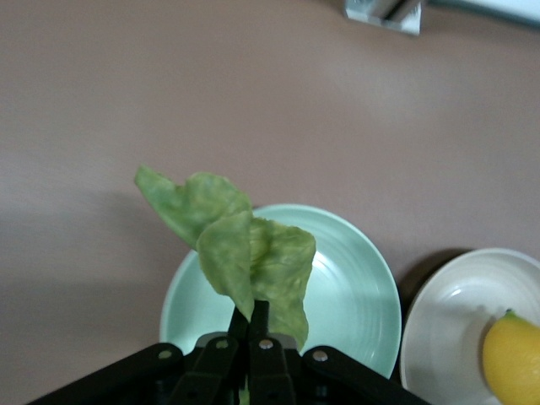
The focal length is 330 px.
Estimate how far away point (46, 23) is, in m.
0.254
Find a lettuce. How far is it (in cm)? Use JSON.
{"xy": [254, 257], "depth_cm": 15.4}
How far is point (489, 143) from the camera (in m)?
0.327
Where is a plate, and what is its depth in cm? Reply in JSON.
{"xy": [351, 301], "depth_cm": 27.2}
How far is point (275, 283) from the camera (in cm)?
15.1
